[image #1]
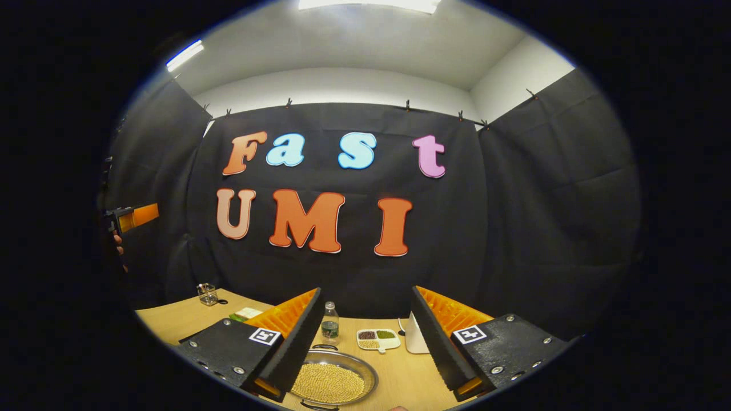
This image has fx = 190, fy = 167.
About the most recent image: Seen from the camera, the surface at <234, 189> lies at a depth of 33 inches.
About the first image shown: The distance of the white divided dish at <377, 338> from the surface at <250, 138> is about 55 inches.
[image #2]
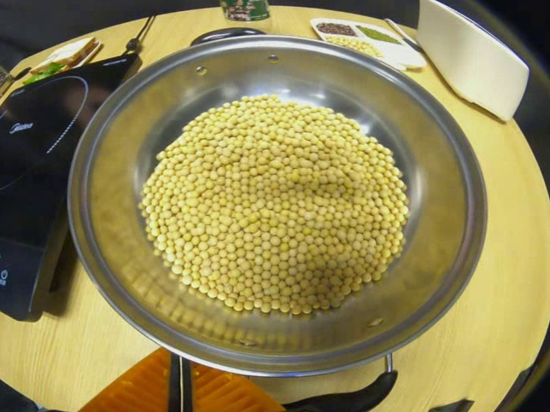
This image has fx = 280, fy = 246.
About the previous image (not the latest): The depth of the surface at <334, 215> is 32 inches.
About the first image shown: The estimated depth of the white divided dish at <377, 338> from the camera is 20 inches.
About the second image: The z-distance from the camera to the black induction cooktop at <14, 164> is 7 inches.
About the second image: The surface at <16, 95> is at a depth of 9 inches.
